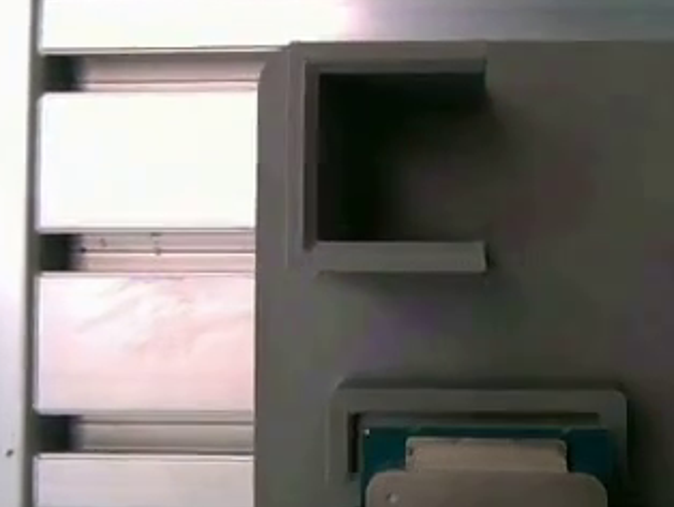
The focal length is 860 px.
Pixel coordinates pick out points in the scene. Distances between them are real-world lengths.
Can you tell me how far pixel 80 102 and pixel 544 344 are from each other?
0.11 m

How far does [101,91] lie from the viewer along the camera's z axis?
19.7 cm

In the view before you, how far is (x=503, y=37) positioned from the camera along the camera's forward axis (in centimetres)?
18.1

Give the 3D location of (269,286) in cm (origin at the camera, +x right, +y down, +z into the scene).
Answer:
(-1.4, 0.7, 18.2)

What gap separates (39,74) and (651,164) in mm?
136

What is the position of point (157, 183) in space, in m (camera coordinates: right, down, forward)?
(-0.039, -0.016, 0.193)

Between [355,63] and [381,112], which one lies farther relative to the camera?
[381,112]

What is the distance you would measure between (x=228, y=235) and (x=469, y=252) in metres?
0.07

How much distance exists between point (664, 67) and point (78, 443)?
0.498ft

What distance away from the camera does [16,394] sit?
19.8cm

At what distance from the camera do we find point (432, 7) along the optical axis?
18.3cm

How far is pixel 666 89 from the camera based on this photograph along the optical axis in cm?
17.0

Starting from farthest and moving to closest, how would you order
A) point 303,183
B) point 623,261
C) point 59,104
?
point 59,104 → point 623,261 → point 303,183

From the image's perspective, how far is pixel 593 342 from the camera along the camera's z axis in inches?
6.80

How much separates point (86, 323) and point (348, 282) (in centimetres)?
6.0

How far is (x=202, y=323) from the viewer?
0.630 feet

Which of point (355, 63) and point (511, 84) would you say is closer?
point (355, 63)

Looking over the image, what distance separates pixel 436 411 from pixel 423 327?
19 mm

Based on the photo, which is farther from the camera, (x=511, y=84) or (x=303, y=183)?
(x=511, y=84)

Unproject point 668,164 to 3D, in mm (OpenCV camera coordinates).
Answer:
(69, -18, 170)

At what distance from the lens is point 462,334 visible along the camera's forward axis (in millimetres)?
177

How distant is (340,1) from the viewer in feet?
0.61

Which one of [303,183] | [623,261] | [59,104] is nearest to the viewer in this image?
[303,183]
